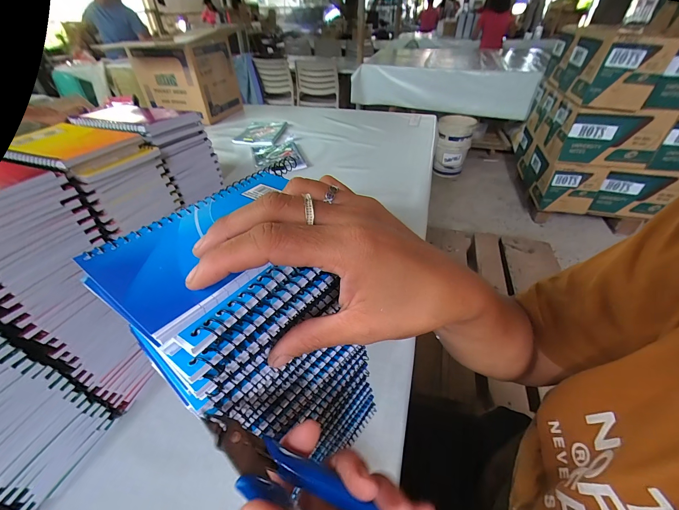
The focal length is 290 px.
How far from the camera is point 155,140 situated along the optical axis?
34.5cm

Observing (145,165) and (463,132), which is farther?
(463,132)

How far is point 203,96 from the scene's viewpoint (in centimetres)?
119.6

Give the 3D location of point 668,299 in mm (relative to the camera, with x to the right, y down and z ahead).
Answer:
(202, 28, 181)

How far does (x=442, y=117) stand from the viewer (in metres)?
2.426

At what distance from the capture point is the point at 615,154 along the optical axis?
5.191ft

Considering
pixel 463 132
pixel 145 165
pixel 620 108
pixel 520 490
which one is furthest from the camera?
pixel 463 132

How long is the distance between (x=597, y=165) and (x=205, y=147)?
205.4 cm

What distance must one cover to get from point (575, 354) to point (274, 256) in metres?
0.262

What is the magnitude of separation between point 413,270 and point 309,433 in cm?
10.4

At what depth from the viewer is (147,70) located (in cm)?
117.8

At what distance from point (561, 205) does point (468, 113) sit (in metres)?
1.092

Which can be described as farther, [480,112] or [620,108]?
[480,112]

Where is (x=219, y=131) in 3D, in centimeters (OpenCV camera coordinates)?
(-50.4, -51.9, 123.2)

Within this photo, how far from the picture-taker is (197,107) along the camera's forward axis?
121.7 centimetres

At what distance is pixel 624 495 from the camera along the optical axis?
0.552 ft

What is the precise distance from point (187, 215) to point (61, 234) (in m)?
0.172

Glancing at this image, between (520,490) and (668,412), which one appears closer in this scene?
(668,412)

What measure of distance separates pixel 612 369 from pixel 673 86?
6.507 feet

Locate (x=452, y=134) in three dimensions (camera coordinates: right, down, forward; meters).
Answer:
(0.912, -0.967, 2.358)

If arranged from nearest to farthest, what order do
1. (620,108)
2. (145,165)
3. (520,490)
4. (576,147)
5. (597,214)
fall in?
(520,490) < (145,165) < (620,108) < (576,147) < (597,214)

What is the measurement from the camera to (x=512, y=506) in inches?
9.94

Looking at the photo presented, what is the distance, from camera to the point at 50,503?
299 mm
